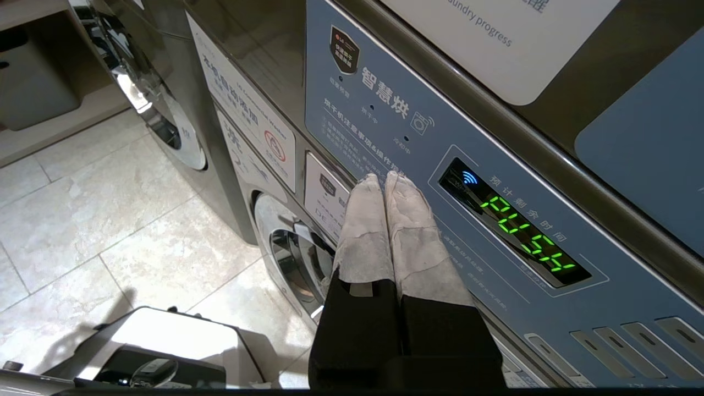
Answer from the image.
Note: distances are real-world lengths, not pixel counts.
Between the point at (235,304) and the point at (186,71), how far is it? ~82.2 centimetres
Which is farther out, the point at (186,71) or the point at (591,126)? the point at (186,71)
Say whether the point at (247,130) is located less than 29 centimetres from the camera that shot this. no
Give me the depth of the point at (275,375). ~105.2 centimetres
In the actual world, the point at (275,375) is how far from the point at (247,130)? ~91.2 centimetres
